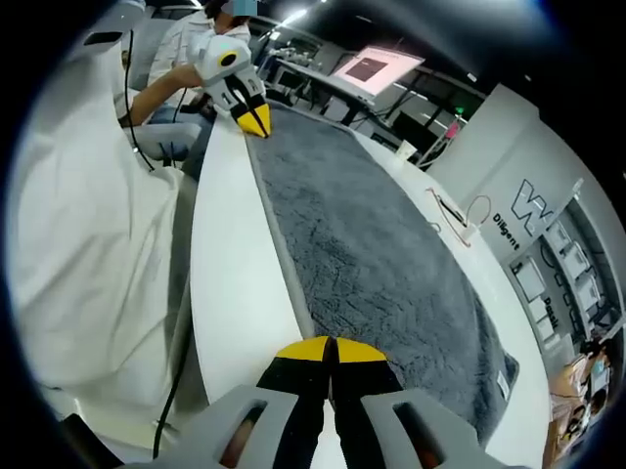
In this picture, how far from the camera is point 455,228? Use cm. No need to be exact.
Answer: approximately 54cm
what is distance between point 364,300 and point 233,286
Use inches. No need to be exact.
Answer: approximately 4in
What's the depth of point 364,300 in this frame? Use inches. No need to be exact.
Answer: approximately 6in
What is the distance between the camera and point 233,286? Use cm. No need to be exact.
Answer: approximately 11cm
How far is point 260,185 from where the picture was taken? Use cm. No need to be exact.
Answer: approximately 19cm
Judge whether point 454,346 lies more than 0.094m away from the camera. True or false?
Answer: true
